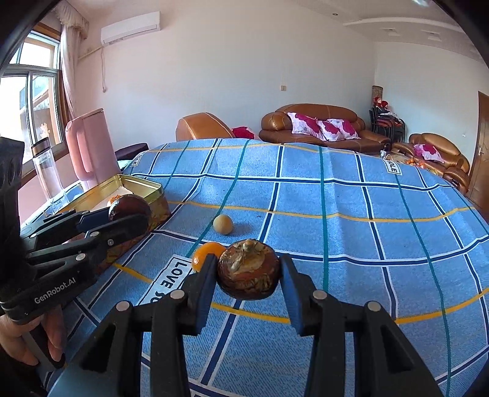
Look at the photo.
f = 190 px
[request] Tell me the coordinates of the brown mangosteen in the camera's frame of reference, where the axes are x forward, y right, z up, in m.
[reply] 0.101, 0.001, -0.033
